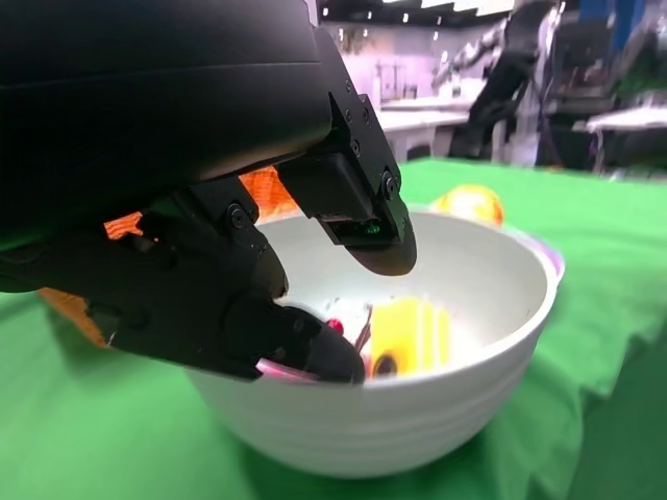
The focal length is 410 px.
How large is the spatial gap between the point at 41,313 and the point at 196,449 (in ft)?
0.773

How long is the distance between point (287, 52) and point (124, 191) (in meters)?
0.048

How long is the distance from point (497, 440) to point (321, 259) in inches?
6.62

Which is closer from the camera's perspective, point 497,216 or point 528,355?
point 528,355

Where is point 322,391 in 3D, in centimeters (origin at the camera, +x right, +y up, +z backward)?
(-0.7, -5.0, -14.7)

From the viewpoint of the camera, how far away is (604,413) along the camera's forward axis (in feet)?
0.791

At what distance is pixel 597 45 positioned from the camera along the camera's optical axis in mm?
2754

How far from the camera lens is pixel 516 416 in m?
0.229

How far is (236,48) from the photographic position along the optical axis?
0.080 meters

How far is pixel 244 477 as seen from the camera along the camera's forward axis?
20.6 cm

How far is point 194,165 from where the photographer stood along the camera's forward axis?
0.244 feet

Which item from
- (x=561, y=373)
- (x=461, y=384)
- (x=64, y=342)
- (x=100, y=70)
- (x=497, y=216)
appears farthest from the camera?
(x=497, y=216)

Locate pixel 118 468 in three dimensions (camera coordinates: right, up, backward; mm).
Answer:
(-118, -115, -214)

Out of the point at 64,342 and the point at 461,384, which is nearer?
the point at 461,384

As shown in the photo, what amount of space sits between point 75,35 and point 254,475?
208 mm

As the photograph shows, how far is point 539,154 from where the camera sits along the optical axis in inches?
90.48

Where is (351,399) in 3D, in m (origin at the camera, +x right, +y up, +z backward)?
(0.004, -0.053, -0.146)

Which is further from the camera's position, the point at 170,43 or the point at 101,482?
the point at 101,482

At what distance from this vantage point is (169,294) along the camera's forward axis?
0.100 meters

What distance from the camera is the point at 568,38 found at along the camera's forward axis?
9.076 feet

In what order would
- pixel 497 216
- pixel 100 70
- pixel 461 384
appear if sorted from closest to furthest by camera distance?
1. pixel 100 70
2. pixel 461 384
3. pixel 497 216

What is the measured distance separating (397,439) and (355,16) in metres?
5.051

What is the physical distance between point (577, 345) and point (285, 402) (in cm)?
23.4
